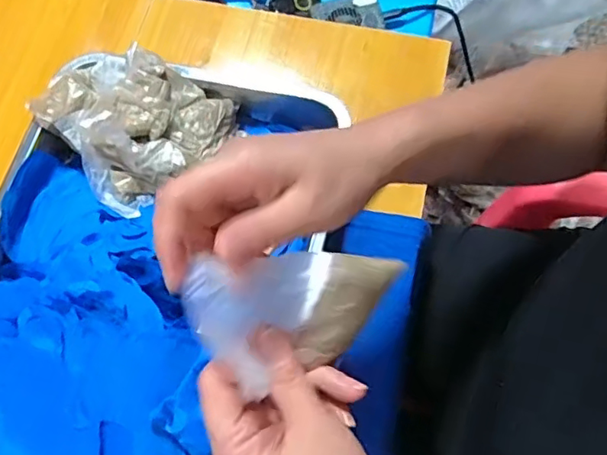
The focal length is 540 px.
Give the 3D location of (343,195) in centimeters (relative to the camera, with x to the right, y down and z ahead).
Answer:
(2.0, -1.6, 26.4)

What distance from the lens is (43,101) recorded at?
1.500ft

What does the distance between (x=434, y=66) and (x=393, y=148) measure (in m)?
0.31

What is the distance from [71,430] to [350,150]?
25.7cm

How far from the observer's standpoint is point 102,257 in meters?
0.41

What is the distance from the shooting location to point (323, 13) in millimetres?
625

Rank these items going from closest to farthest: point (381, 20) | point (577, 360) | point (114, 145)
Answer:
point (577, 360) → point (114, 145) → point (381, 20)

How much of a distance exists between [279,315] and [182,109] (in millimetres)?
257

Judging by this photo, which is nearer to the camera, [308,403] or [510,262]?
[308,403]

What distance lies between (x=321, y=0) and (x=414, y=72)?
0.600 ft

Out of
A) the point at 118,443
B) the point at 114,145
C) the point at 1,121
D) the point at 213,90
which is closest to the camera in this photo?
the point at 118,443

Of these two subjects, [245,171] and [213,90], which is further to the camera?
[213,90]

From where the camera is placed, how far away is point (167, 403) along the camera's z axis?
1.132 feet

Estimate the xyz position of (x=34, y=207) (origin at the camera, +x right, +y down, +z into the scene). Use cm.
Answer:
(-22.9, -1.7, 45.9)

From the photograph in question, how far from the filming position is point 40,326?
0.36 metres

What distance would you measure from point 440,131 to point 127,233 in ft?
0.83

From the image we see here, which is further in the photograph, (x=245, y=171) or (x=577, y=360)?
(x=577, y=360)

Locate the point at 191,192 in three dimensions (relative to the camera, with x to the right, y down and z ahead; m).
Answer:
(-0.050, -0.016, 0.241)

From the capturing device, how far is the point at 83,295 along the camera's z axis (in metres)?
0.37

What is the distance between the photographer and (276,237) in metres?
0.25

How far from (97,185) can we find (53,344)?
0.457 feet

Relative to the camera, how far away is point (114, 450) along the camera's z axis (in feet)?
1.14

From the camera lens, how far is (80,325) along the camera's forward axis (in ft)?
1.18
